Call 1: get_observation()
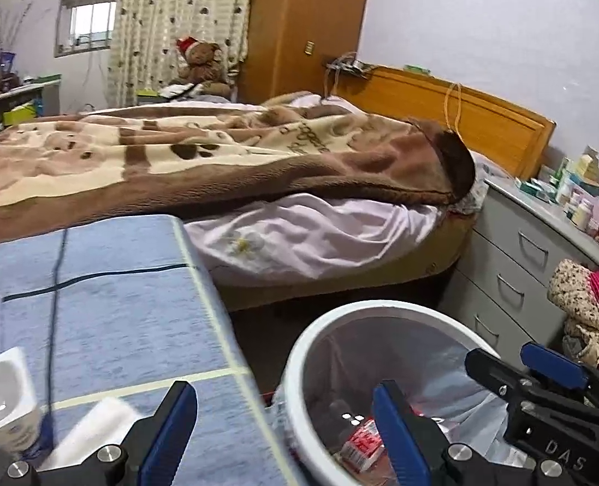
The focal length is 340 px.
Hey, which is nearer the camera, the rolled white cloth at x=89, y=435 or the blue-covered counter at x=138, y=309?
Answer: the rolled white cloth
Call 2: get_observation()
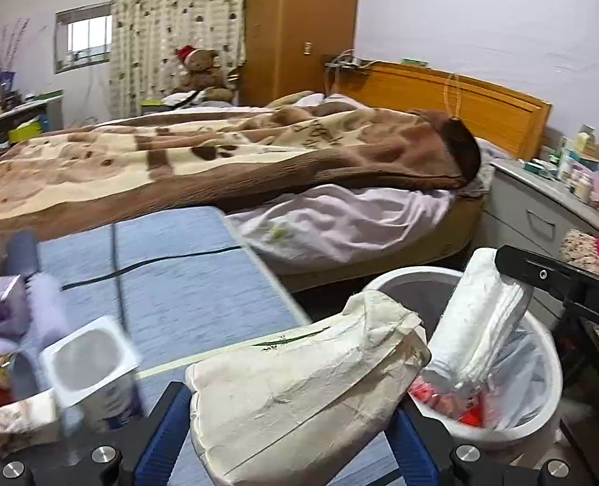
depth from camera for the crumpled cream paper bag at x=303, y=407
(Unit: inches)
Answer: approx. 3 in
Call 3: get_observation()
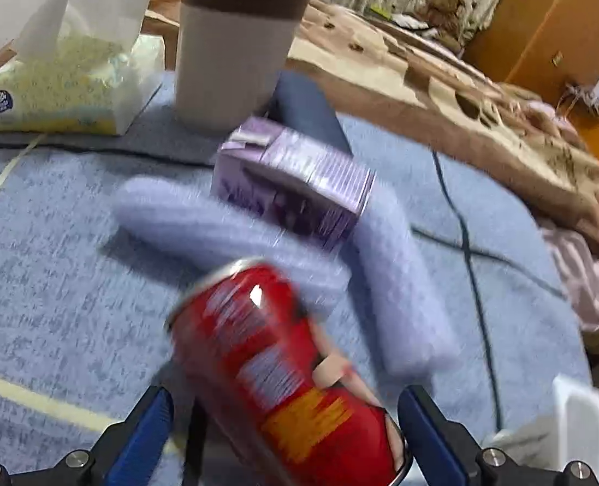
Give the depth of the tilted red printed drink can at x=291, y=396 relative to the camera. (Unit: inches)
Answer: approx. 3 in
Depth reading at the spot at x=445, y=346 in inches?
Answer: approx. 5 in
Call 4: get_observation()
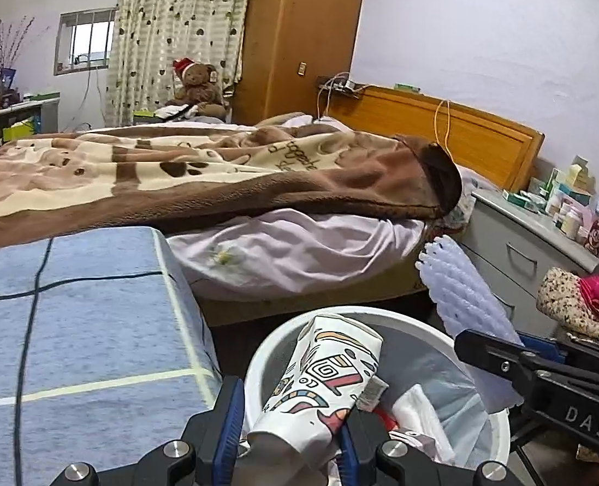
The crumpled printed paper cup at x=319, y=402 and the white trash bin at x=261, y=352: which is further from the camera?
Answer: the white trash bin
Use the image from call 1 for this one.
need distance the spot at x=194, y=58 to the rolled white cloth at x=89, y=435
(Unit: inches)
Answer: approx. 102 in
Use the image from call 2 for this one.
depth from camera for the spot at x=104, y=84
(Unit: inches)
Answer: approx. 80 in
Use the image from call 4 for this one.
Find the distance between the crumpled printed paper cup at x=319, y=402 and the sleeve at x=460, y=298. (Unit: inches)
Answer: approx. 5 in
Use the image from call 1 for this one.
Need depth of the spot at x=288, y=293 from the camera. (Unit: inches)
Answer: approx. 26 in
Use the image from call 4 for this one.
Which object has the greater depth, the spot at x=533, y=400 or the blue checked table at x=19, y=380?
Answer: the blue checked table at x=19, y=380
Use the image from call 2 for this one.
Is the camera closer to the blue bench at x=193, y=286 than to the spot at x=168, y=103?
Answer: yes
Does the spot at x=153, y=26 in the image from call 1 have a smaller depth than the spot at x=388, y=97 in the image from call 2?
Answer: no
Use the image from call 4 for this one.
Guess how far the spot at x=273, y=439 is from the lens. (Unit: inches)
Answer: approx. 3 in
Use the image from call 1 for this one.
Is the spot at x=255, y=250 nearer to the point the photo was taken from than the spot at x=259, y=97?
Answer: yes
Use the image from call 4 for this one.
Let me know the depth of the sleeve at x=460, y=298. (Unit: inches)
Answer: approx. 7 in
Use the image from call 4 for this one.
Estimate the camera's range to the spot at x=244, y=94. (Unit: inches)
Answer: approx. 91 in
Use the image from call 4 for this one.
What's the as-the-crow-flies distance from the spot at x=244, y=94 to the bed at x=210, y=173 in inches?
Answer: approx. 66 in
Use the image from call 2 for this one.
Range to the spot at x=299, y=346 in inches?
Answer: approx. 4 in
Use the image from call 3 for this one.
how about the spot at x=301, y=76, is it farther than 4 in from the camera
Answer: yes
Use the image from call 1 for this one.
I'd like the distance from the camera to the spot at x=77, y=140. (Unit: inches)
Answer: approx. 36 in
